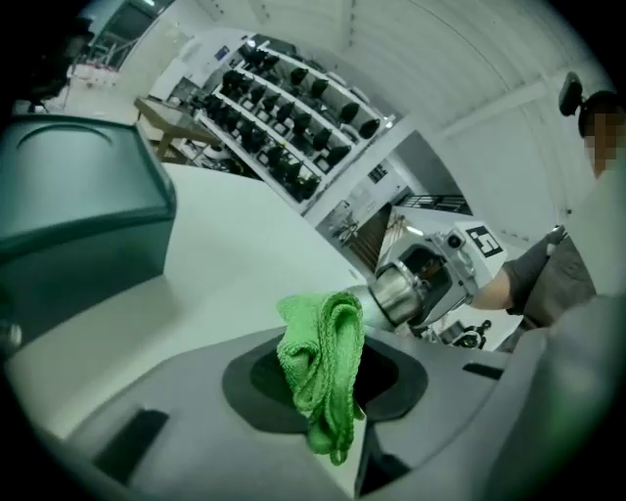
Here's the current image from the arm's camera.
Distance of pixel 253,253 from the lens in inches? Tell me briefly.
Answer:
Looks like 8.9 inches.
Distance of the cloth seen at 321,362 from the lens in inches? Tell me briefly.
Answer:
Looks like 2.9 inches.
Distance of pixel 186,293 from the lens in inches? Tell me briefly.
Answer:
Looks like 4.2 inches.
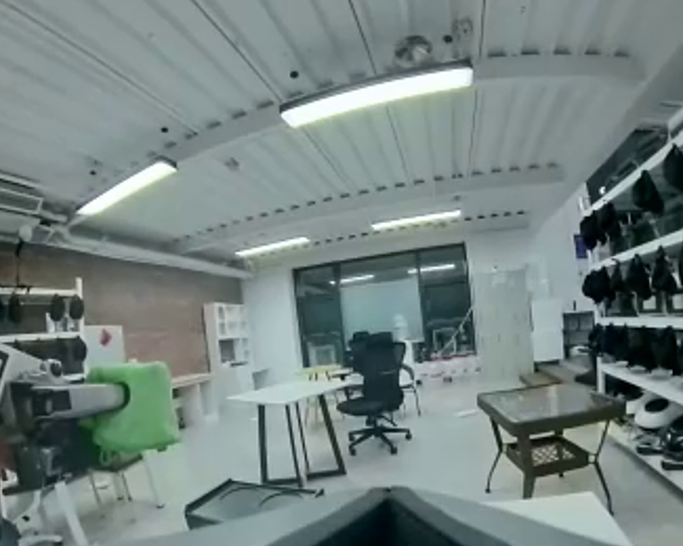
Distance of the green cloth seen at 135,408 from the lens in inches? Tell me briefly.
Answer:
Looks like 11.3 inches.
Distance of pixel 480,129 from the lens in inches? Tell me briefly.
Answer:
Looks like 112.5 inches.
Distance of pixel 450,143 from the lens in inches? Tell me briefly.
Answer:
Looks like 123.8 inches.
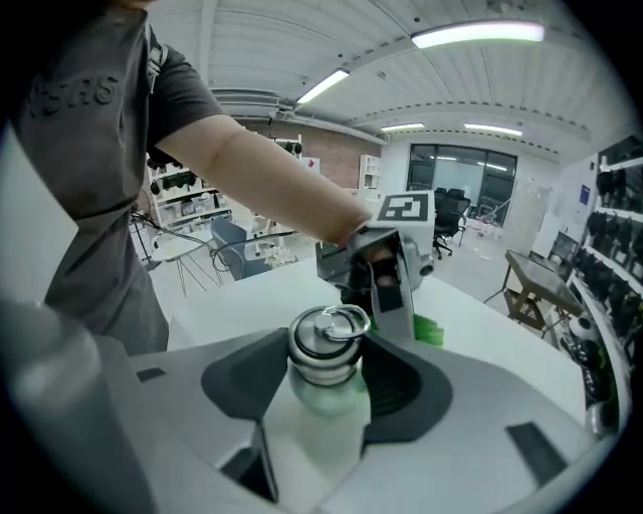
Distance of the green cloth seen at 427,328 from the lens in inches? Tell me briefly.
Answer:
Looks like 4.3 inches.
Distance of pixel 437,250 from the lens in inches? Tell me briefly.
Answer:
Looks like 84.8 inches.
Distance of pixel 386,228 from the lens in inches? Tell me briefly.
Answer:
Looks like 5.4 inches.
